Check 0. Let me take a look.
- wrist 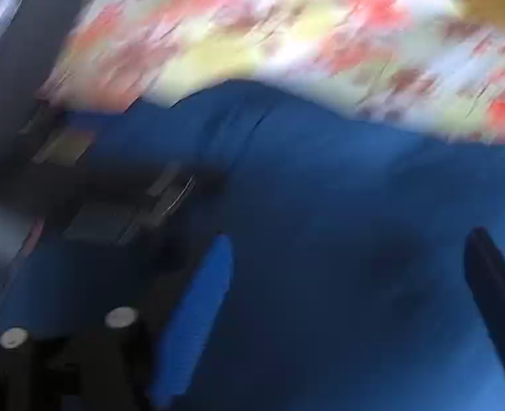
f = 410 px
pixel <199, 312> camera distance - 9.7 centimeters
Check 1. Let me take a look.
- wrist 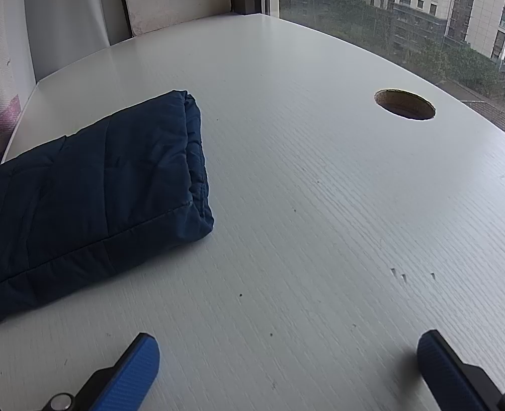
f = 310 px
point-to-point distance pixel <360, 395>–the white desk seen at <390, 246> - 7.2 centimeters
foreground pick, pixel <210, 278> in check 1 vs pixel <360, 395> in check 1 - pixel <360, 395> in check 1
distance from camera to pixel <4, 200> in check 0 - 15.2 centimeters
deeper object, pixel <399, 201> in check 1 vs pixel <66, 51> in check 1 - pixel <66, 51> in check 1
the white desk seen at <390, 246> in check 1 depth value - 13.6 centimeters
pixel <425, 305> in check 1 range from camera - 11.2 centimeters
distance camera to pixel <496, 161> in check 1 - 17.4 centimeters
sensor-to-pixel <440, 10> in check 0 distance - 42.5 centimeters
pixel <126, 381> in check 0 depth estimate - 6.6 centimeters
